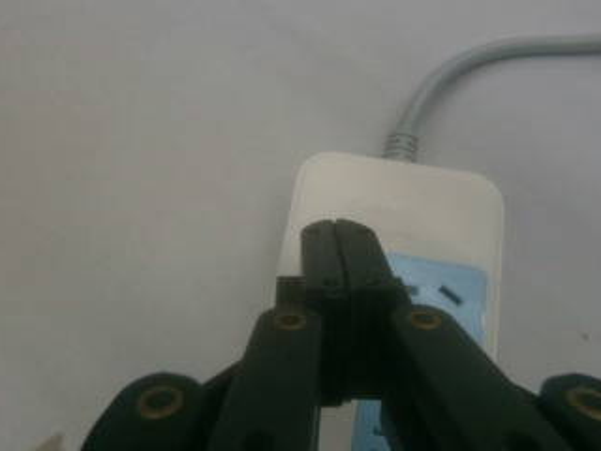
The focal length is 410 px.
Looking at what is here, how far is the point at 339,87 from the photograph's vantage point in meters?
0.182

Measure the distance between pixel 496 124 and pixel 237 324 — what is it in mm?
136

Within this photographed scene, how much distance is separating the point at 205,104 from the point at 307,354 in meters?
0.147

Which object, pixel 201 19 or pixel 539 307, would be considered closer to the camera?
pixel 539 307

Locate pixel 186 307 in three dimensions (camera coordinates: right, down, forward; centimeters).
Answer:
(-4.4, 3.2, 15.9)

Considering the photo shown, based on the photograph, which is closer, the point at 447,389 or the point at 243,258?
the point at 447,389

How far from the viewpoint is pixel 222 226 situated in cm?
16.7

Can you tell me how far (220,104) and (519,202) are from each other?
0.133 meters

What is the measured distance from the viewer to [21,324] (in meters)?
0.160

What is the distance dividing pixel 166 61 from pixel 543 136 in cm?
17.0

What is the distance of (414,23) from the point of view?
0.189 metres

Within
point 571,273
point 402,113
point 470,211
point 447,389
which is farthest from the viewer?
point 402,113

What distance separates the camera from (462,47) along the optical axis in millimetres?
184

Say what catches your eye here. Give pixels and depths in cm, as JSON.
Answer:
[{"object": "power strip", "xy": [427, 213], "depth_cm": 13.5}]

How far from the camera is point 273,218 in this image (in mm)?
167

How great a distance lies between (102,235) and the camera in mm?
168

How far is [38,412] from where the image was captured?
0.150 metres

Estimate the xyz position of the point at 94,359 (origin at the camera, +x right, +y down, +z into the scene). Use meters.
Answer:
(-0.079, 0.051, 0.155)
